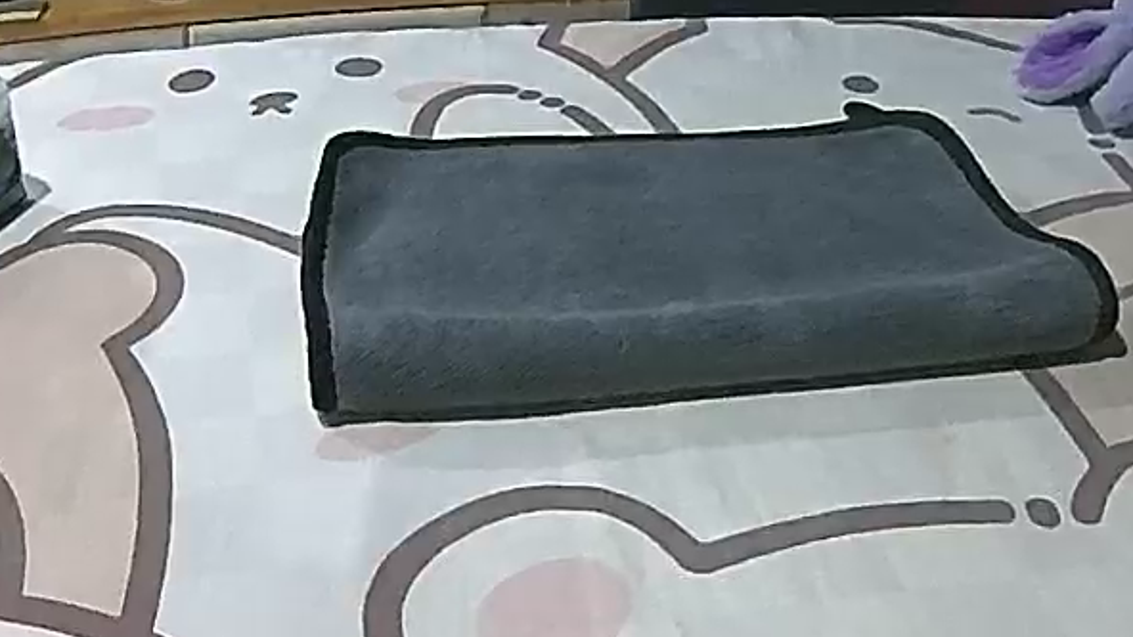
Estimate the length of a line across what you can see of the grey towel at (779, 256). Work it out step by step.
True span ≈ 30.2 cm
Opposite edges: (305, 281), (1066, 241)
Span in pixels = √((1066 − 305)² + (281 − 241)²) = 762 px
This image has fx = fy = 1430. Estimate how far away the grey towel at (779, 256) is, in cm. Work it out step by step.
Distance from the camera = focal length × true span ÷ span in pixels = 1430 × 30.2 ÷ 762 = 56.7 cm
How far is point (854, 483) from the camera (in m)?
0.476
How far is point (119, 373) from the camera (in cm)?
48.7
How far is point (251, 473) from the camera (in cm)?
45.1
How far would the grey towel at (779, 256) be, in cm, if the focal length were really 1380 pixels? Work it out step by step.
Distance from the camera = focal length × true span ÷ span in pixels = 1380 × 30.2 ÷ 762 = 54.7 cm
